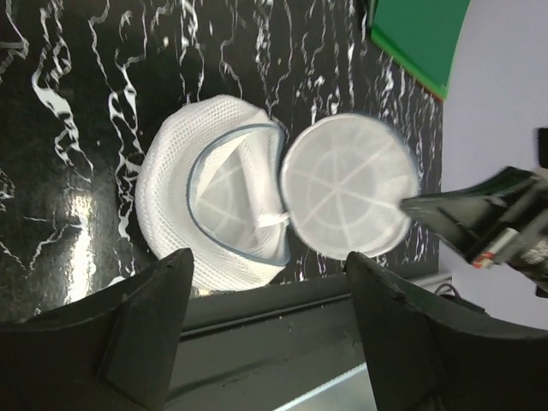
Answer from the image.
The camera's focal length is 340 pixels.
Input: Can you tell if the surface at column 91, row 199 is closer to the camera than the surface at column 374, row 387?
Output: no
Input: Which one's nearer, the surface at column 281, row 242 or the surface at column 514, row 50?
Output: surface at column 281, row 242
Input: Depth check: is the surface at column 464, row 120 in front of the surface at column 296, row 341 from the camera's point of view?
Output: no
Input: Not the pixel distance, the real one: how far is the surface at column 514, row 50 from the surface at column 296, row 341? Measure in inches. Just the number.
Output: 31.6
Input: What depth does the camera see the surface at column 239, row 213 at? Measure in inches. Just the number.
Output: 14.4
